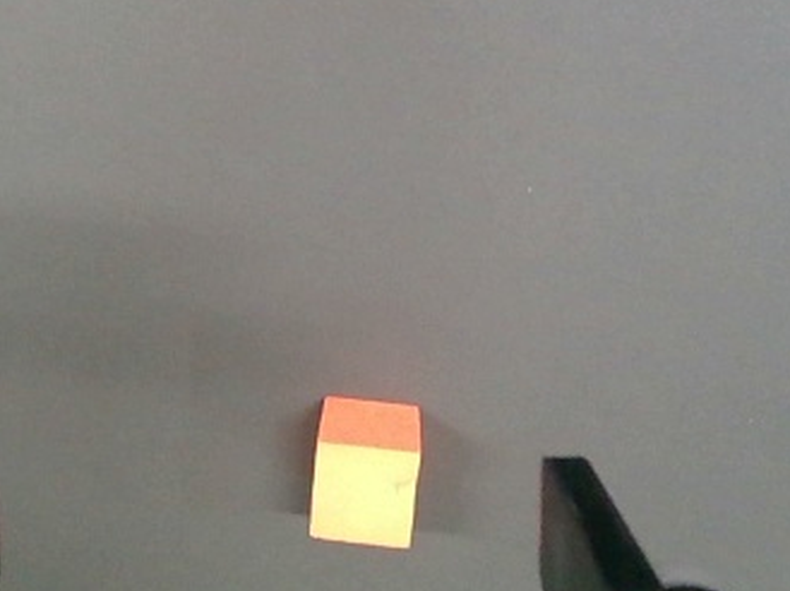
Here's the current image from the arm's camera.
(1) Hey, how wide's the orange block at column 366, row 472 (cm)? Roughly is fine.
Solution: 6 cm
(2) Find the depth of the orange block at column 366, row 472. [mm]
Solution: 545 mm
